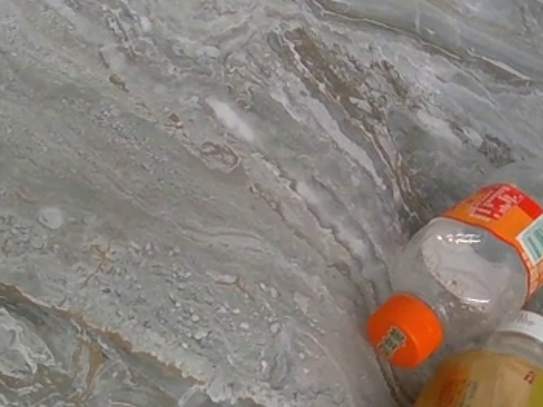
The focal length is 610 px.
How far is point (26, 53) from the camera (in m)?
0.293
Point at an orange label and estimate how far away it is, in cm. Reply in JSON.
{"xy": [497, 207], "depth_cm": 31.2}
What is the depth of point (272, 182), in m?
0.321
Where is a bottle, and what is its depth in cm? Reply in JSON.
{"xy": [480, 258], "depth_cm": 28.9}
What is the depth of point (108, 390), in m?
0.240
